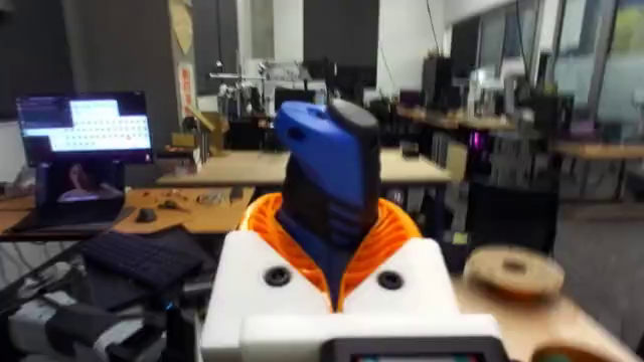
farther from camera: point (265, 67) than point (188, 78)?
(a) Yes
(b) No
a
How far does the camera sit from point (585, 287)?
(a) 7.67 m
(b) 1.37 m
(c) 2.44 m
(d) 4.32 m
c
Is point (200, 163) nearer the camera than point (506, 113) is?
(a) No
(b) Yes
b
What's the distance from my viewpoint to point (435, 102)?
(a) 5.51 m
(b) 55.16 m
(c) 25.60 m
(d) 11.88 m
a
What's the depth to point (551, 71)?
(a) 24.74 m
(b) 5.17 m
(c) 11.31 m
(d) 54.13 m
b
